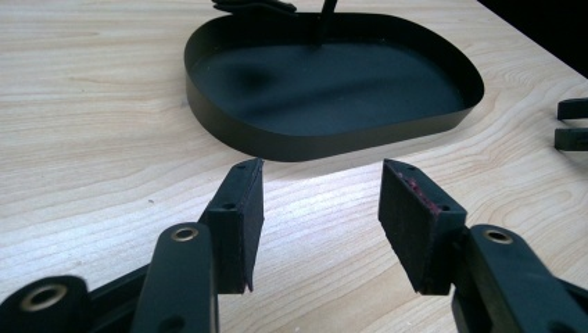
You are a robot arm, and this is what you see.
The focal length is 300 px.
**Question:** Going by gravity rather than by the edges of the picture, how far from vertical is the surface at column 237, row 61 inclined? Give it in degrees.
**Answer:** 89

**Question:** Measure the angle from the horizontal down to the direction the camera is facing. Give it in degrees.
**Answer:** 51

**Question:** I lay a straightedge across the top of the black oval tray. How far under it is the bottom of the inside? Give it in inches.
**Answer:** 1

